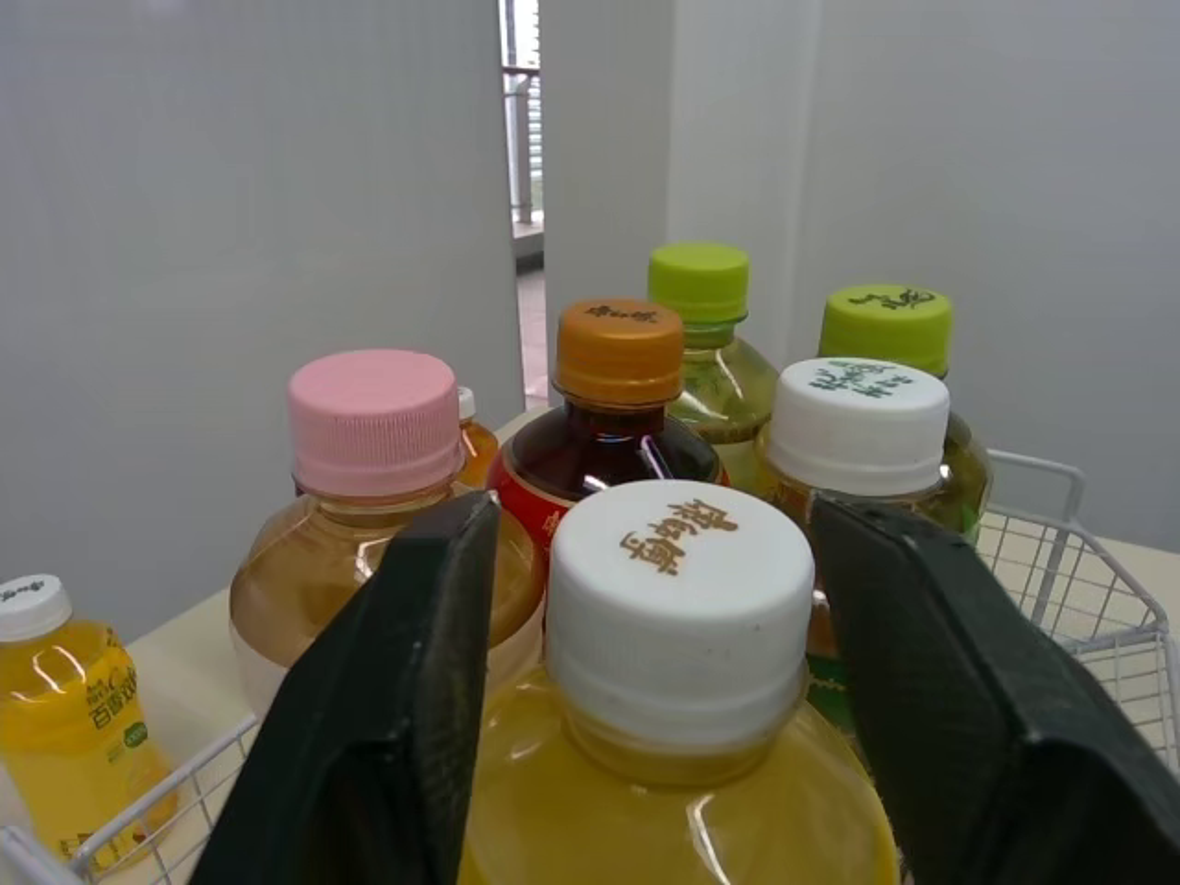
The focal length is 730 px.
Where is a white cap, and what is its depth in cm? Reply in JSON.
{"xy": [683, 581], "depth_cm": 7.9}
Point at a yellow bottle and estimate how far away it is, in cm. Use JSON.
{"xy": [80, 755], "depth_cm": 31.5}
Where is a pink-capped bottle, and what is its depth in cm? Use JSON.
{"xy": [375, 413], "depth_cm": 15.4}
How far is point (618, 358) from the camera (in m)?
0.165
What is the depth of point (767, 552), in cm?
8.5
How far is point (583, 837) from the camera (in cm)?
8.4
